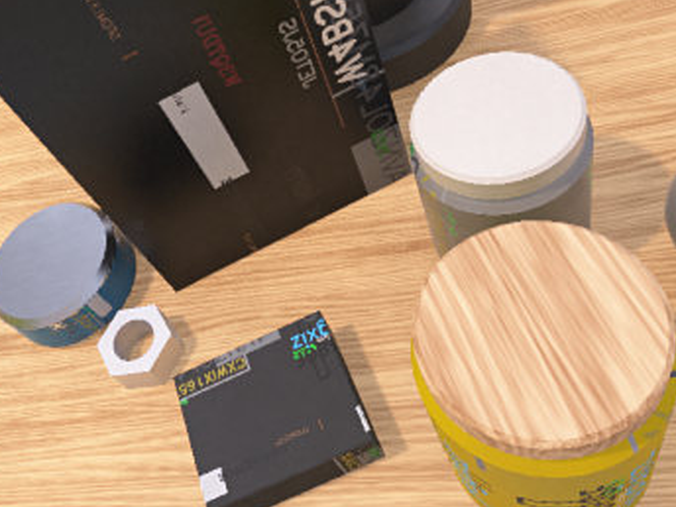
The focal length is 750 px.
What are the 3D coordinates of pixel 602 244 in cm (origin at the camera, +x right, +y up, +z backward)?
(8.4, 0.3, -25.2)

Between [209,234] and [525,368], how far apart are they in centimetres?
21.2

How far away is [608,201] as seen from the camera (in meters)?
0.395

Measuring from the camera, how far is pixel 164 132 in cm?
33.4

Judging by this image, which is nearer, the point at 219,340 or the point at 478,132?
the point at 478,132

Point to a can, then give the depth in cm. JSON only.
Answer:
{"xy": [61, 274], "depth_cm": 41.3}

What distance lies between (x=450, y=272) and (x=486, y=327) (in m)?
0.023

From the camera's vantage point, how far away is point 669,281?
1.206ft

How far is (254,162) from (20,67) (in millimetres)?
128

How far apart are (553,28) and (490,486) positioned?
296mm

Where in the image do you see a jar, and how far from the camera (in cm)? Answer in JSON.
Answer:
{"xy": [502, 148], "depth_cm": 30.9}

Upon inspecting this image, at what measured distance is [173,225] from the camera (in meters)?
0.384

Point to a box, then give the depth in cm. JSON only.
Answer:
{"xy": [185, 32], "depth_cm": 29.8}

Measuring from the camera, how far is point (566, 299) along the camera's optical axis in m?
0.245

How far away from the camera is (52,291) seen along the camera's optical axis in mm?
408

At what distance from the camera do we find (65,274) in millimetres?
412

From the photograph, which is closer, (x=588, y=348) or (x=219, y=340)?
(x=588, y=348)

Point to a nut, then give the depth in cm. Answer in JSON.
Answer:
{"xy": [130, 337], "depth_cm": 41.3}

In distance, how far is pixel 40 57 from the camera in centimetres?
27.9

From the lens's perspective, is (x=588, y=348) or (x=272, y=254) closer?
(x=588, y=348)

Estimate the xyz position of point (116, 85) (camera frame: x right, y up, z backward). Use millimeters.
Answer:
(-93, 70, -303)
